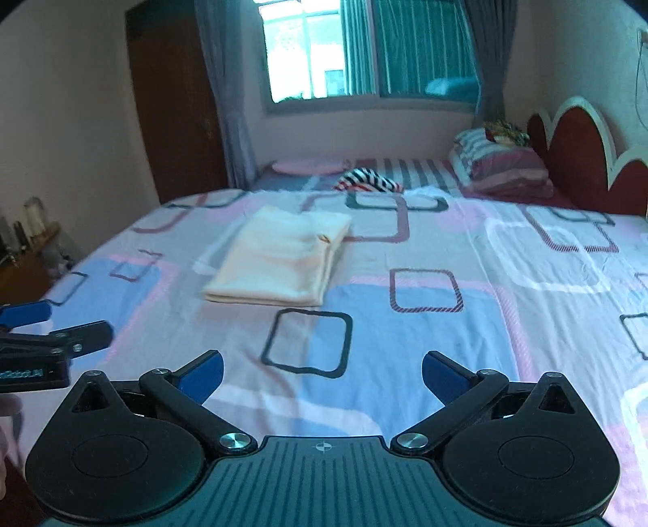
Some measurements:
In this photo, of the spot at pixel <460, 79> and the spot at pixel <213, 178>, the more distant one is the spot at pixel <213, 178>.
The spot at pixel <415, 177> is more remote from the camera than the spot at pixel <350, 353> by 1.30 m.
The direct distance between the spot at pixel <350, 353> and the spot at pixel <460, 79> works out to 2.31 m.
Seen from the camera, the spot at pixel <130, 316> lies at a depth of 0.38 m.
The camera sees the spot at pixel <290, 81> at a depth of 1.91 m.
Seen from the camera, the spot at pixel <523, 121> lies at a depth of 1.57 m.
